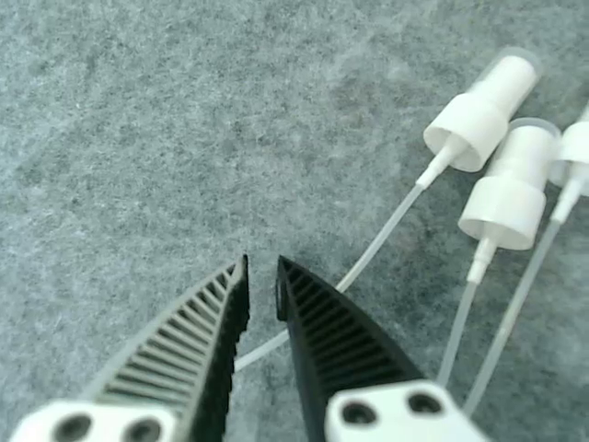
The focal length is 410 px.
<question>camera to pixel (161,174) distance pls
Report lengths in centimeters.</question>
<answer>15.4cm.</answer>
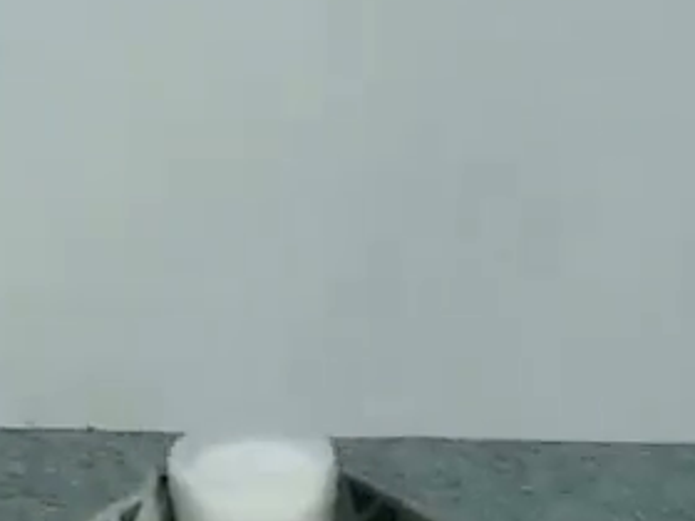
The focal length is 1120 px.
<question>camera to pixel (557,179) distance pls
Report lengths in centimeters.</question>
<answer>54.4cm.</answer>
